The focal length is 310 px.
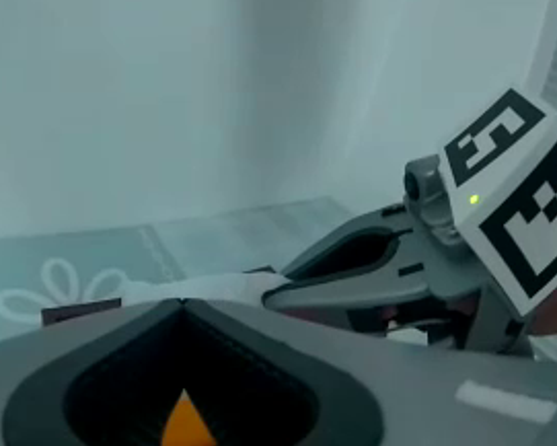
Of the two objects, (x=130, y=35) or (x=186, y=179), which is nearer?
(x=130, y=35)

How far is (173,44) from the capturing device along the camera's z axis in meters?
0.292

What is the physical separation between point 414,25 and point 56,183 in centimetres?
72.1

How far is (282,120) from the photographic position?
0.503m

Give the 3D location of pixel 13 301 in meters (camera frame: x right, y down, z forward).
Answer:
(-0.247, 0.091, 0.234)

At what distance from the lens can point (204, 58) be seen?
0.332 meters

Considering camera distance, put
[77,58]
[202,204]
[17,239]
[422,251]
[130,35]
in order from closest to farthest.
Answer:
1. [422,251]
2. [77,58]
3. [130,35]
4. [17,239]
5. [202,204]

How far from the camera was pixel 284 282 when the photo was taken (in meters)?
0.211

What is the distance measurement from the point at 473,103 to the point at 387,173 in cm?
22.9

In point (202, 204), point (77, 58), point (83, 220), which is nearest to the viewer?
point (77, 58)

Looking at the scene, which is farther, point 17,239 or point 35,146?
point 17,239

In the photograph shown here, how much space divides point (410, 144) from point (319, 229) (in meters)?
0.265

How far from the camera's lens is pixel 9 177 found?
0.246 m

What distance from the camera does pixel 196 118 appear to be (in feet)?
1.239

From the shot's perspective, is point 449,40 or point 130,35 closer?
point 130,35

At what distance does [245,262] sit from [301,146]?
25.3 centimetres

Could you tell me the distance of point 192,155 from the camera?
0.410m

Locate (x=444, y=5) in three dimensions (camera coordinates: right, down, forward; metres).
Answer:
(0.366, -0.411, 0.528)

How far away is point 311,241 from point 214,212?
0.604 feet

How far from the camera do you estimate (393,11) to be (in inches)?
21.91

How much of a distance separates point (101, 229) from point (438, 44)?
70.4 cm

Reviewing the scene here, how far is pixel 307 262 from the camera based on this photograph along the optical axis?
8.55 inches

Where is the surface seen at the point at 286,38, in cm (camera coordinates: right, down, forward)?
(2.3, -26.4, 40.4)
